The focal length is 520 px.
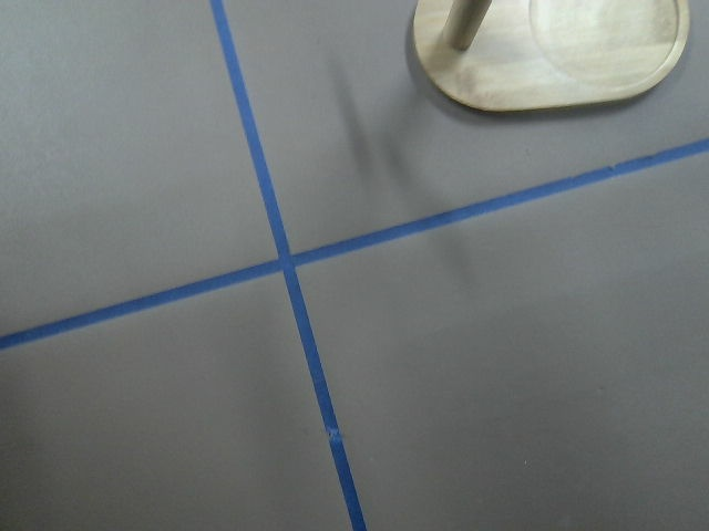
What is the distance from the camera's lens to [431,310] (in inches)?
15.69

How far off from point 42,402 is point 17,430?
1.13 inches

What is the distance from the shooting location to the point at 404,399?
0.39 m

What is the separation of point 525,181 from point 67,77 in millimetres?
373

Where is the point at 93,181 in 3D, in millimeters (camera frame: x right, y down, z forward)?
(-204, -68, 402)

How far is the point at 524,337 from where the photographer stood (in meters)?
0.40

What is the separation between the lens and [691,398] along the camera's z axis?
39.6 cm

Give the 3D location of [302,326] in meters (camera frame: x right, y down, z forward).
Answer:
(-0.040, 0.045, 0.397)

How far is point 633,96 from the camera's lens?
1.350 feet

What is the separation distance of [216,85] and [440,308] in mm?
249

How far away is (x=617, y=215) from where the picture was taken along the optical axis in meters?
0.41

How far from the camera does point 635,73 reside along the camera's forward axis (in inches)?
16.06

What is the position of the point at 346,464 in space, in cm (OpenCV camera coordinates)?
(-0.7, 14.8, 39.0)

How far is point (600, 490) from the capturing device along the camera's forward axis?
390 mm

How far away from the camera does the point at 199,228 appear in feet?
1.31

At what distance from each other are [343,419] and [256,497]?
8.7 cm

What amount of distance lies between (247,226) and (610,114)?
30.2 cm

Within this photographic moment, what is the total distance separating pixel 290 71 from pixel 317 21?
4.6cm
